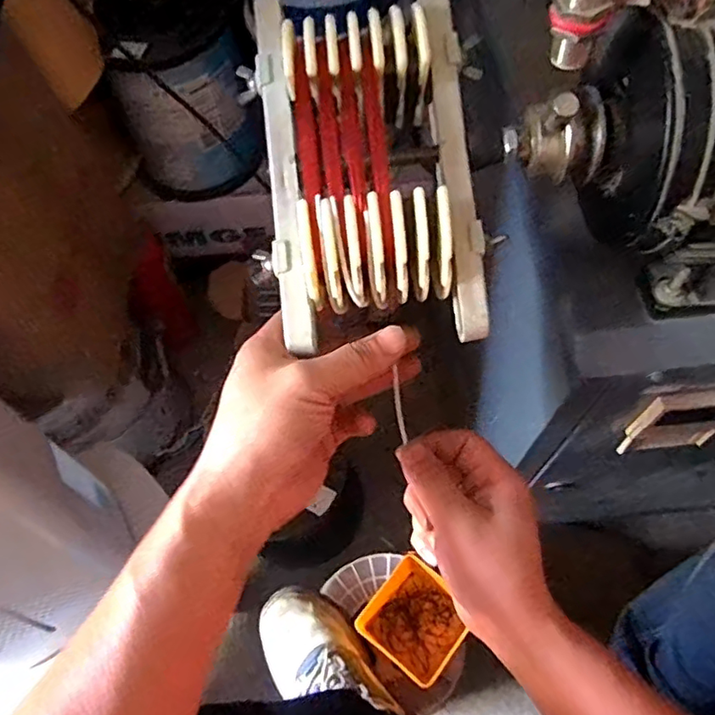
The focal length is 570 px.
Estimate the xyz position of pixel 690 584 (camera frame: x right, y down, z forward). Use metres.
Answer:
(0.348, 0.238, 0.578)

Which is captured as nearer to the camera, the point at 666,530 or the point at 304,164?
the point at 304,164

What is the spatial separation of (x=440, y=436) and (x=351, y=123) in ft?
0.61

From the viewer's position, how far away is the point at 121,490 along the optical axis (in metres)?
0.77

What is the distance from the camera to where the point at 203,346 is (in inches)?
40.61

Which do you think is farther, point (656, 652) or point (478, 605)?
point (656, 652)

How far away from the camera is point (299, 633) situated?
637 millimetres

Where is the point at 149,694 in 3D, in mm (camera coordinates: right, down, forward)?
(-80, 130, 215)

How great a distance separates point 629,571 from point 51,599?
2.594 ft

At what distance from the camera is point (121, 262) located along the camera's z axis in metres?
0.83

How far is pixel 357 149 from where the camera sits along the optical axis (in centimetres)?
29.4

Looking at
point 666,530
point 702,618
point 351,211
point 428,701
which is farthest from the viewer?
point 666,530

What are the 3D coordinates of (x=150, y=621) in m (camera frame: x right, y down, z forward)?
(-0.082, 0.104, 0.223)

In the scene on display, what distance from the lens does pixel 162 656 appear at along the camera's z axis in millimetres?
221

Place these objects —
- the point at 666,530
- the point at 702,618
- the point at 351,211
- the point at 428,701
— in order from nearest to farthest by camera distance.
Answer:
the point at 351,211 → the point at 702,618 → the point at 428,701 → the point at 666,530

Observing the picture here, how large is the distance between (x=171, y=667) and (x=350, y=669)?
418 millimetres

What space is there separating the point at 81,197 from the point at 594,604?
91.4 centimetres

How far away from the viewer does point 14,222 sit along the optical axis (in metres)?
0.58

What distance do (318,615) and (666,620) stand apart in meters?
0.38

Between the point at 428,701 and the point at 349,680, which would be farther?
the point at 428,701

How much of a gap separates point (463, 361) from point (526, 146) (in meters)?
0.72

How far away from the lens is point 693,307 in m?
0.35

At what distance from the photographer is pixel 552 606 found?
0.31 m
